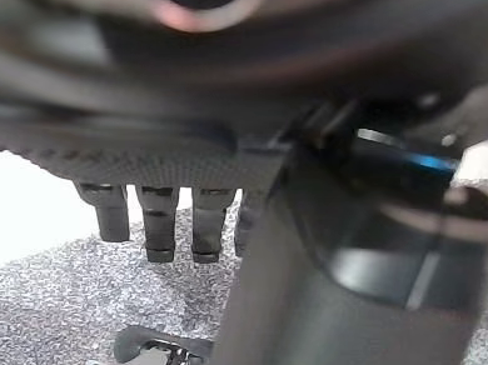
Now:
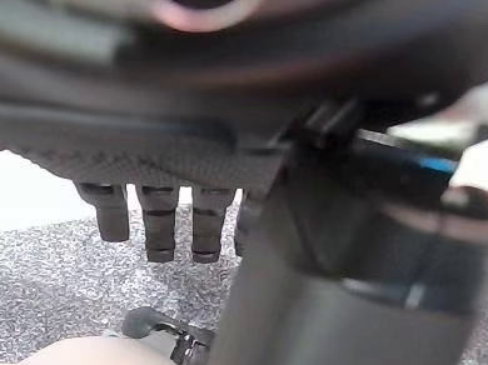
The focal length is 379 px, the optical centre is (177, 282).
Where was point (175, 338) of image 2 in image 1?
[167, 353]
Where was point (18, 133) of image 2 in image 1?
on the gripper
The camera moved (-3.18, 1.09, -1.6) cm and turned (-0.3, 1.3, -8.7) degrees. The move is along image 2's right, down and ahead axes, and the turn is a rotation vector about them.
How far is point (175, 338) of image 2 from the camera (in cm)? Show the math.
Same point in image 1: (167, 353)
Lens distortion: small
Without the rotation = (167, 353) rotated by (0.3, -1.3, 8.7) degrees = (148, 348)
Parallax in x = 148 - 175 = -27 px
Pixels from centre = 148 - 177 = -29 px
Depth = (focal length × move right - pixels from centre × move ahead) / parallax = (379 × (-3.18) - (-29) × (-1.6)) / (-27) = (-1205.22 - 46.4) / (-27) = -1251.62 / (-27) = 46.4 cm
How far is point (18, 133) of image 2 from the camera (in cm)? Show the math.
Same point in image 1: it moves with the camera, so can't triangulate
Depth by eye ≈ 6.0 cm
